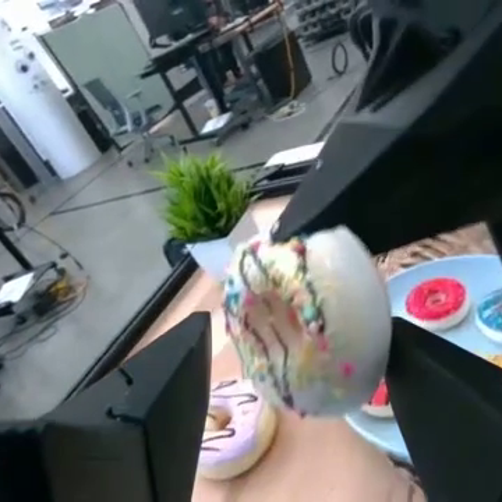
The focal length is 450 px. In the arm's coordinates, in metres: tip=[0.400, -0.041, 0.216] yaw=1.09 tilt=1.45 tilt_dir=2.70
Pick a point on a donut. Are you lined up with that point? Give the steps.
Donut: at (307, 314)
Where the gripper would land, going straight down: (301, 337)
Error right in the picture ≈ 0.005 m
Error up in the picture ≈ -0.010 m, ignoring height (the point only appears above the landing spot because of the viewpoint)
Picture right, in the arm's axes = (cos(yaw), sin(yaw)) = (cos(1.09), sin(1.09)) = (0.462, 0.887)
Picture up, in the arm's axes = (-sin(yaw), cos(yaw)) = (-0.887, 0.462)
Move = error right × picture right + error up × picture up = 0.005 × (0.462, 0.887) + (-0.010) × (-0.887, 0.462) = (0.011, 0.000) m
Target = tip + move = (0.400, -0.041) + (0.011, 0.000) = (0.411, -0.041) m
Length of the move = √(0.011² + 0.000²) = 0.011 m
Lined up (within 0.02 m)? 0.011 < 0.02, so yes
